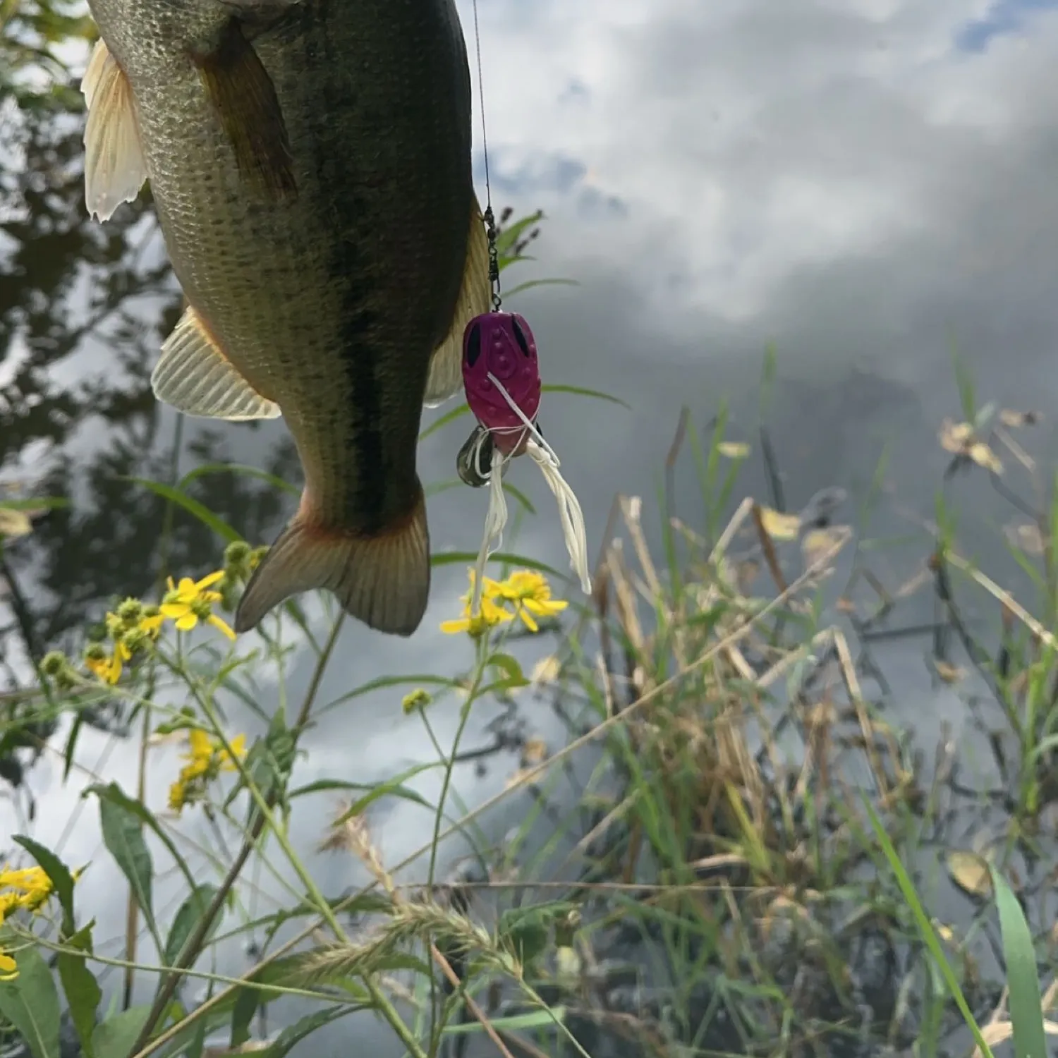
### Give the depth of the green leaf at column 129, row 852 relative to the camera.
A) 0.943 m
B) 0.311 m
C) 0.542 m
C

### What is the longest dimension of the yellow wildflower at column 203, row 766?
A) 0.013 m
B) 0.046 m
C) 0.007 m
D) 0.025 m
B

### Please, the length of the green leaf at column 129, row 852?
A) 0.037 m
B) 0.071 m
B

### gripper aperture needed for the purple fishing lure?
0.026 m

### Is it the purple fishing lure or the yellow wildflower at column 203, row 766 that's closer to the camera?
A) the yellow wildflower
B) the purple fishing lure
B

